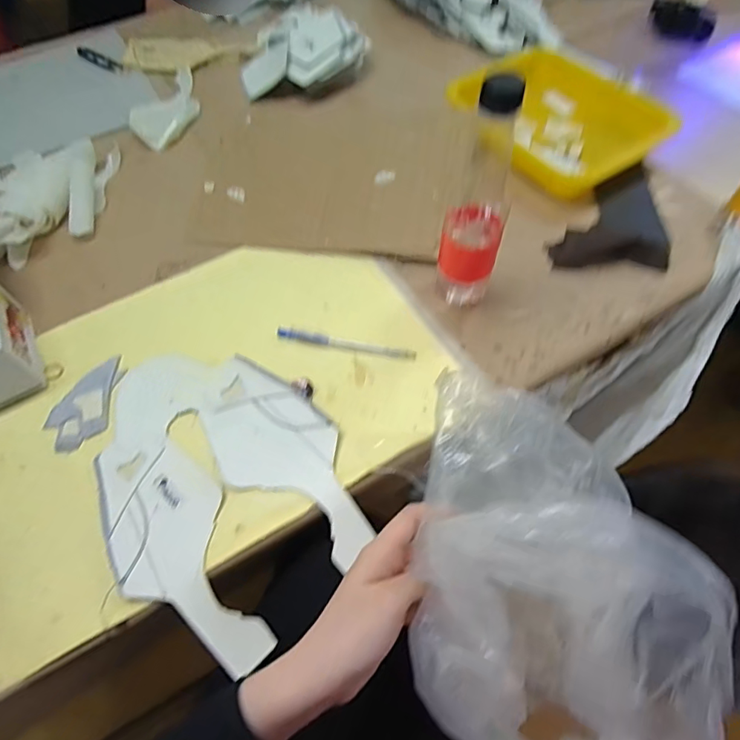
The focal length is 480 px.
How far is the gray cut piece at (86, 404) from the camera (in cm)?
46.6
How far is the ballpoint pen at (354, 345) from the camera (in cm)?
48.7
